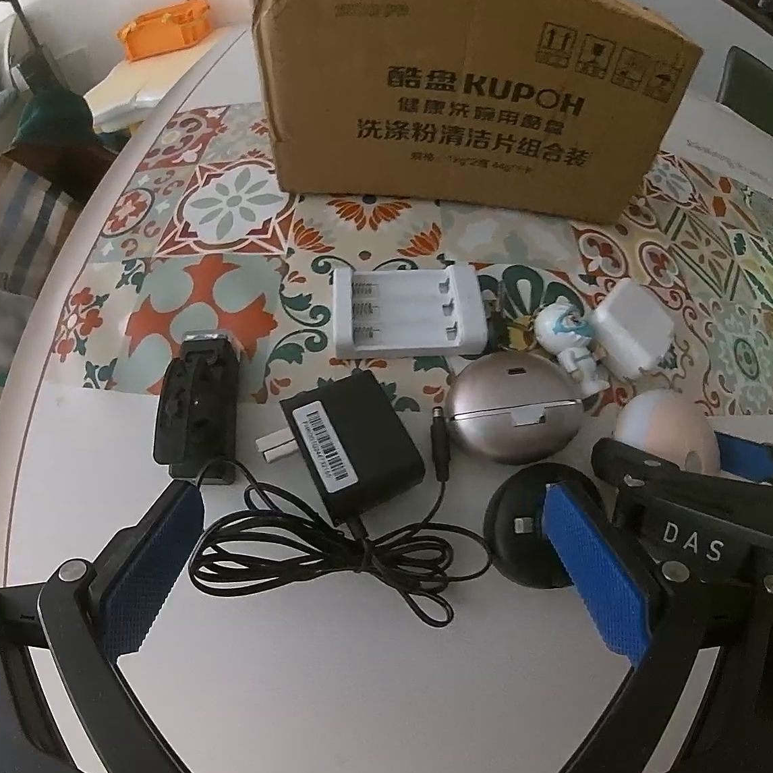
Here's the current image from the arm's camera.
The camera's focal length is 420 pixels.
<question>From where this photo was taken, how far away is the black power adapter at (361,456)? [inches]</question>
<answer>Approximately 6.0 in.</answer>
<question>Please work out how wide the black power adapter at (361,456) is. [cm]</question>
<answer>4.0 cm wide.</answer>
